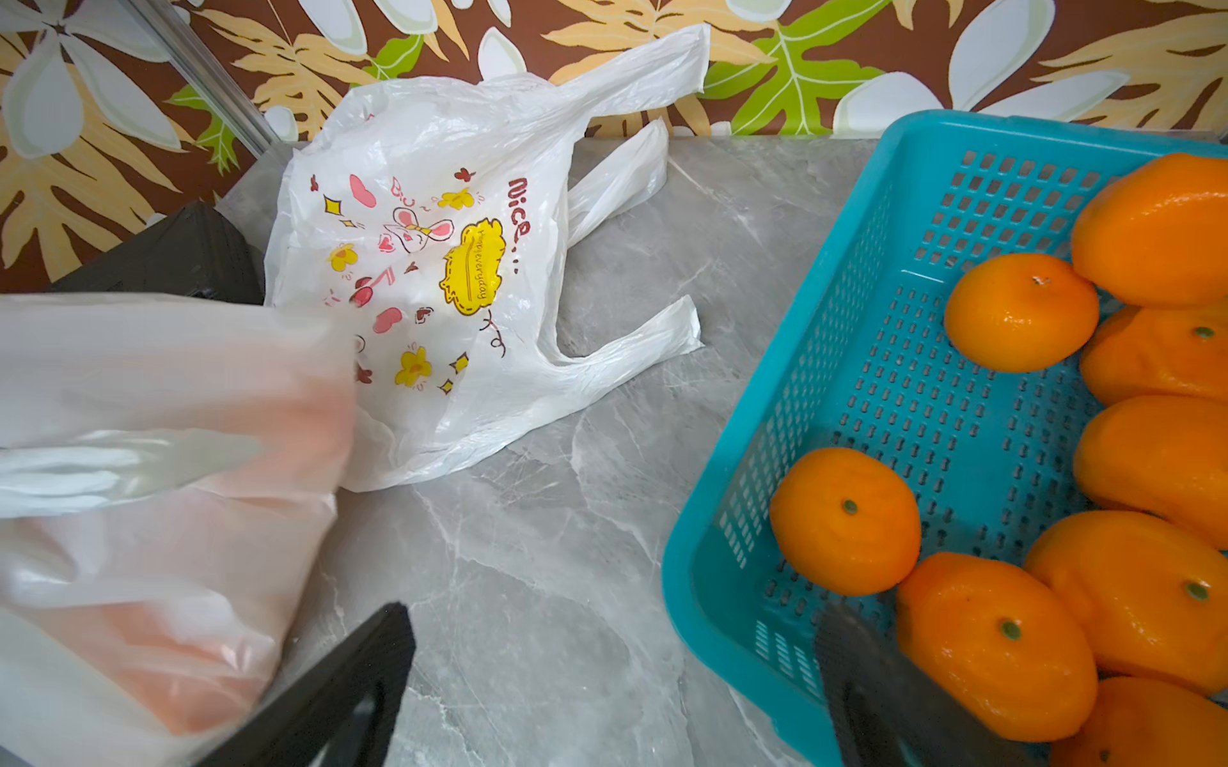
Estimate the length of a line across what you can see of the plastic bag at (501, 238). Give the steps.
Actual size ~ 28.9 cm
Endpoints: (474, 85), (535, 427)
Size in pixels = sqrt((535 - 474)**2 + (427 - 85)**2) = 347 px
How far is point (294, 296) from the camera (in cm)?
42.8
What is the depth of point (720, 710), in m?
0.242
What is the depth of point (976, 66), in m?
0.399
